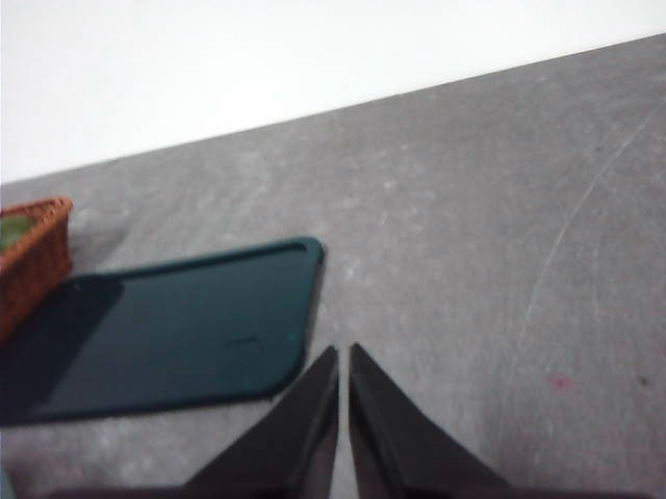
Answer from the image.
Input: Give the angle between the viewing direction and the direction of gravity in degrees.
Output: ~57°.
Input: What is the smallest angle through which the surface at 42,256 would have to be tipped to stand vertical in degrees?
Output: ~20°.
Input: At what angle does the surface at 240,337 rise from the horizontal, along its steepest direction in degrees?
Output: ~1°.
